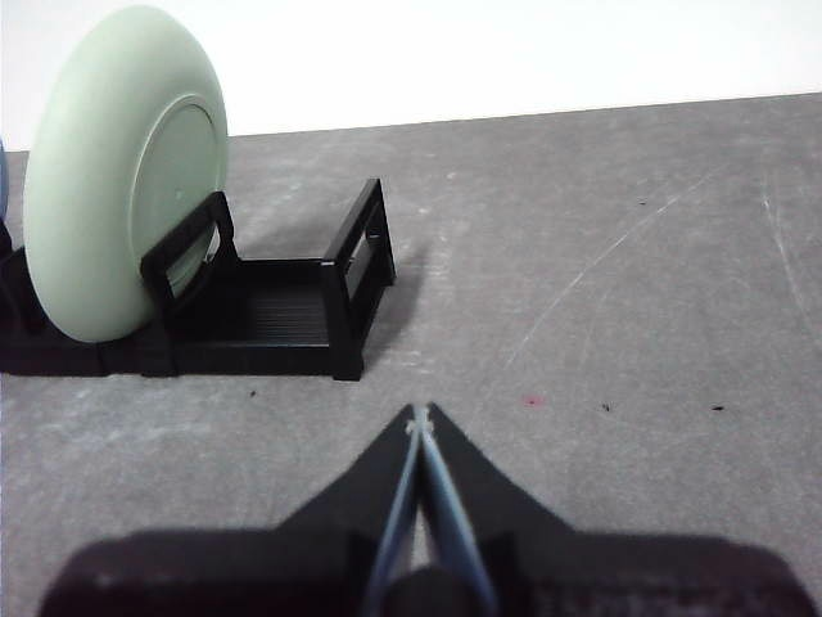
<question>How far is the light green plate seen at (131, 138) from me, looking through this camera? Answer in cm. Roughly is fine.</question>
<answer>approx. 29 cm</answer>
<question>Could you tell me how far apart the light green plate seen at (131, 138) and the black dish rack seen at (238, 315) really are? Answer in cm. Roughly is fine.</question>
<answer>approx. 15 cm</answer>
